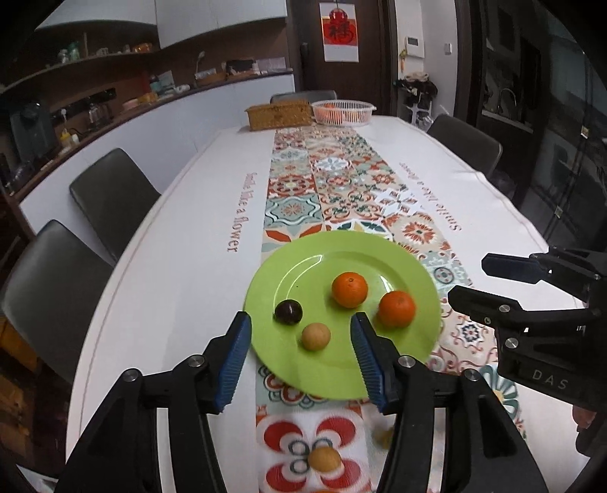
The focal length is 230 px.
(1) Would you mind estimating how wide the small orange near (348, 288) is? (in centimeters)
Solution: 3.9 cm
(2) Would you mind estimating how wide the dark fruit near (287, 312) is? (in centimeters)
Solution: 2.9 cm
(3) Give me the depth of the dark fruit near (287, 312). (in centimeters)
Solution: 23.2 cm
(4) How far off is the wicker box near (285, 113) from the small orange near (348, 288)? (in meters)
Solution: 0.815 m
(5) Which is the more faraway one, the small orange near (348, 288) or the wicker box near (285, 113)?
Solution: the wicker box
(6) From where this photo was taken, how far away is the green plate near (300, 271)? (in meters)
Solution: 0.291 m
